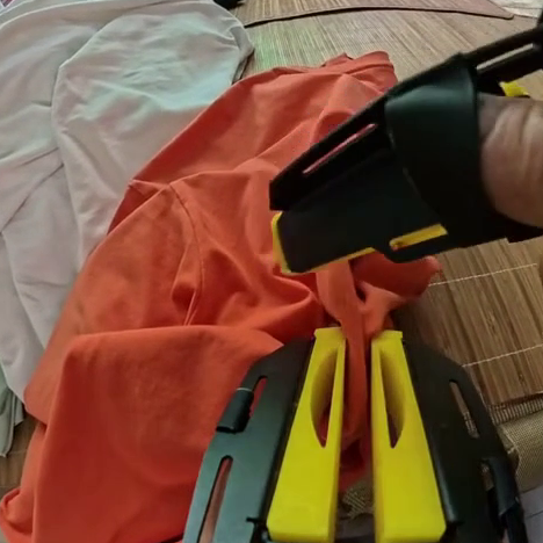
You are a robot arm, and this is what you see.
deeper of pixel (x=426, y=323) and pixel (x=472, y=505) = Pixel (x=426, y=323)
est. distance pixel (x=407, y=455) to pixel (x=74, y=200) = 13.3 inches
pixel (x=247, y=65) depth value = 19.8 inches
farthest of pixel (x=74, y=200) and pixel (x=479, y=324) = Pixel (x=74, y=200)
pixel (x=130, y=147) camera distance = 12.8 inches
